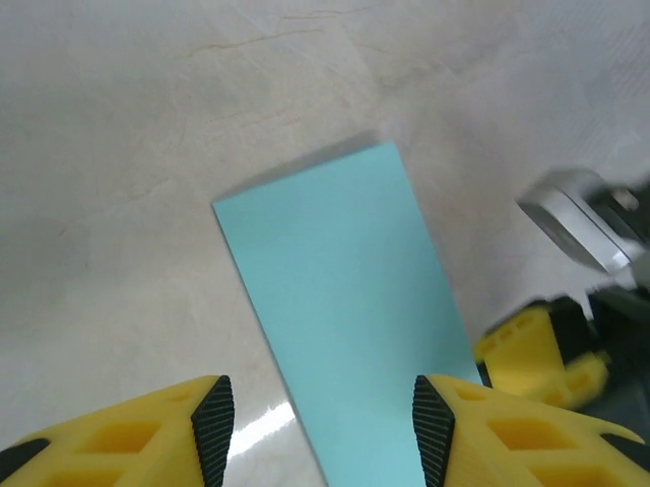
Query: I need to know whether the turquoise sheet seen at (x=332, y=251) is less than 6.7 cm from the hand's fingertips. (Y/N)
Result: N
